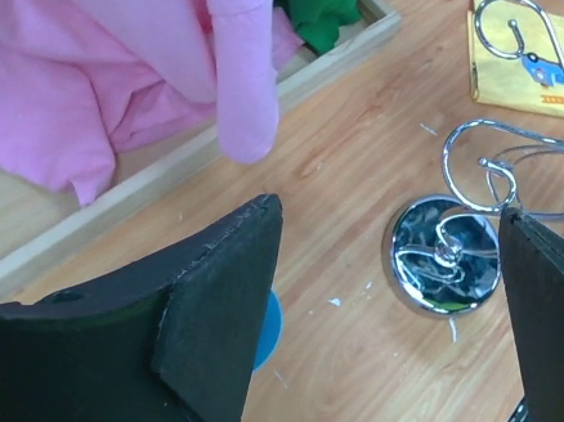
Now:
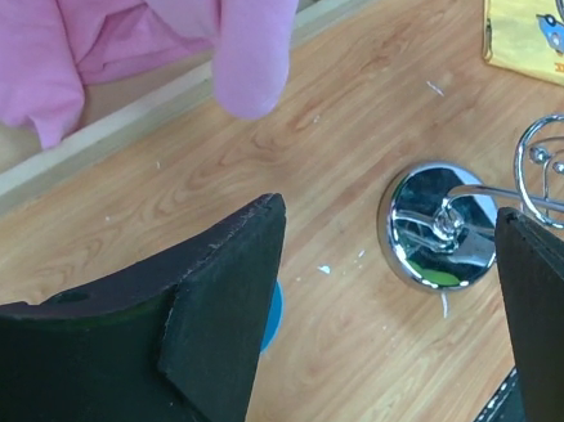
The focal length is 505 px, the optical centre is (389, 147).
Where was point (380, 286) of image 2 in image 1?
[388, 315]
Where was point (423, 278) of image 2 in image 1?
[429, 305]
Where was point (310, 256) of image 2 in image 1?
[321, 290]
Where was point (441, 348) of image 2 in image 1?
[453, 372]
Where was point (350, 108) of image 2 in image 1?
[350, 154]
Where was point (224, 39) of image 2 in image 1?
[219, 95]
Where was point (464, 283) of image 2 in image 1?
[471, 306]
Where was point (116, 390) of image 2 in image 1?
on the gripper
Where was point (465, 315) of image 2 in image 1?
[475, 339]
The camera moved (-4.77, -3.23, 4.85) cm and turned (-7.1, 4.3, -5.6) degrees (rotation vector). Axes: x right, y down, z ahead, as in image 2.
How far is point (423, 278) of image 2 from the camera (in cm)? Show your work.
In image 1: (429, 305)
Lens distortion: small
Corrected for the turn = (429, 305) rotated by (7.1, -4.3, 5.6) degrees = (378, 240)
Parallax in x = 378 - 423 = -45 px
Pixels from centre = 378 - 389 = -11 px
Depth = (focal length × move right - pixels from centre × move ahead) / parallax = (505 × (-4.77) - (-11) × 4.85) / (-45) = (-2408.85 - (-53.35)) / (-45) = -2355.5 / (-45) = 52.3 cm
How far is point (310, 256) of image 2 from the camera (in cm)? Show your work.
In image 1: (321, 290)
Lens distortion: small
Corrected for the turn = (321, 290) rotated by (7.1, -4.3, 5.6) degrees = (274, 217)
Parallax in y = 217 - 256 = -39 px
Pixels from centre = 217 - 147 = 70 px
Depth = (focal length × move down - pixels from centre × move ahead) / parallax = (505 × (-3.23) - 70 × 4.85) / (-39) = (-1631.15 - 339.5) / (-39) = -1970.65 / (-39) = 50.5 cm
